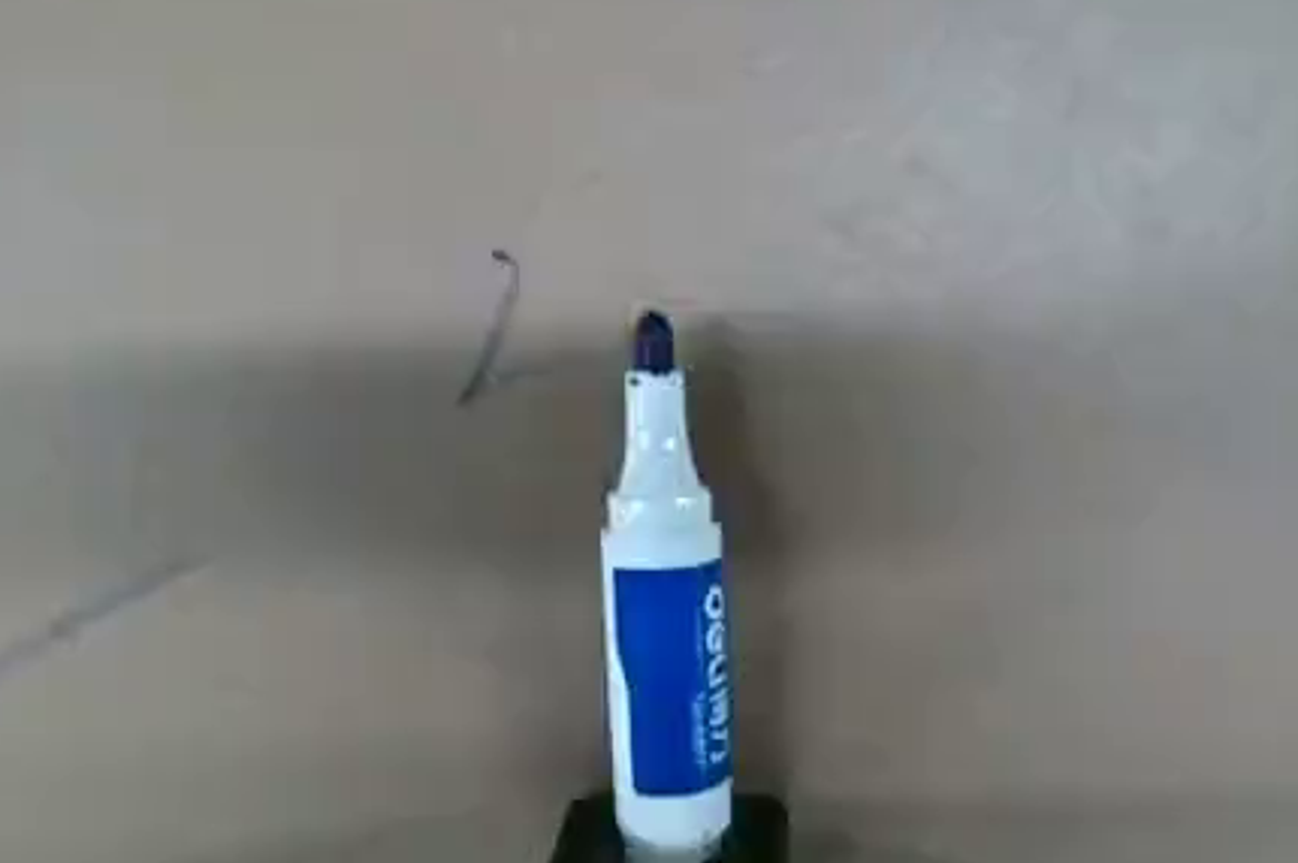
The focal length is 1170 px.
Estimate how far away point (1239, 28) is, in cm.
13.9
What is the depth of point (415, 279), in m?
0.15
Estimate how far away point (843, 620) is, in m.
0.15
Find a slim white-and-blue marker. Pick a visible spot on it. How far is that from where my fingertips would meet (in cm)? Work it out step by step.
Where the fingertips would meet: pixel (685, 852), depth ≈ 15.6 cm
Slim white-and-blue marker: pixel (668, 662), depth ≈ 13.6 cm
Forward = object depth - fingertip depth = 13.6 - 15.6 = -2.0 cm
Right of the fingertips ≈ -0.1 cm
Down from the fingertips ≈ -2.9 cm
Distance = sqrt(forward^2 + right^2 + down^2) = sqrt((-2.0)^2 + (-0.1)^2 + (-2.9)^2) = 3.5 cm
